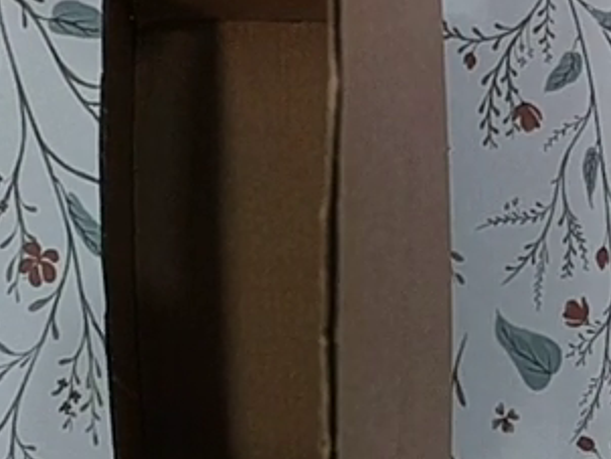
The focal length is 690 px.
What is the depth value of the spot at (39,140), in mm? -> That's 233 mm.
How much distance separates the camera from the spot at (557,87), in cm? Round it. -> Depth: 26 cm.
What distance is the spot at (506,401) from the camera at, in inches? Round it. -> Roughly 10 in from the viewpoint.
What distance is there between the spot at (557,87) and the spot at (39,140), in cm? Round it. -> I get 20 cm.
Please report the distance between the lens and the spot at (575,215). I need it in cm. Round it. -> Around 25 cm.
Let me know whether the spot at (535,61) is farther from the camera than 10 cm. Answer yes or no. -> Yes.
